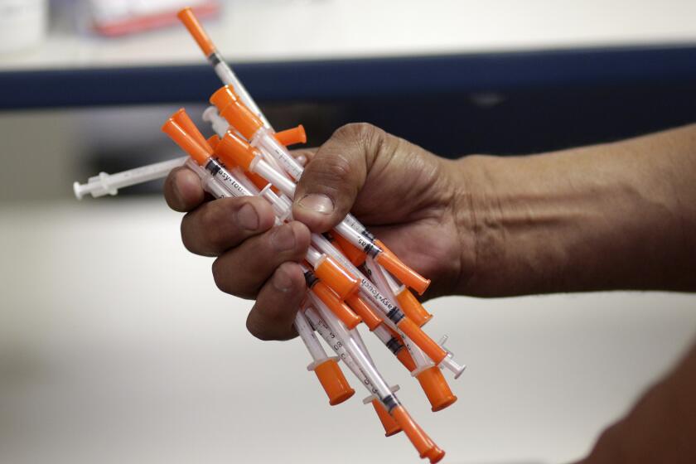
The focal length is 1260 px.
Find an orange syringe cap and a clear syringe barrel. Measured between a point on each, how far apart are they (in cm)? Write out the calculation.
Orange syringe cap: at (401, 270), depth ≈ 58.0 cm
Clear syringe barrel: at (356, 355), depth ≈ 57.4 cm
Difference in the image plane ≈ 4.4 cm
Depth difference = 58.0 − 57.4 = 0.6 cm
Distance = √(difference in the image plane² + depth difference²) = √(4.4² + 0.6²) = 4.4 cm
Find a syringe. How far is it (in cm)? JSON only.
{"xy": [157, 170], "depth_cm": 60.9}
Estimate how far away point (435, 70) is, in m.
0.74
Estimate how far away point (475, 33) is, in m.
0.79
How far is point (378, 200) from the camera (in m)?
0.65
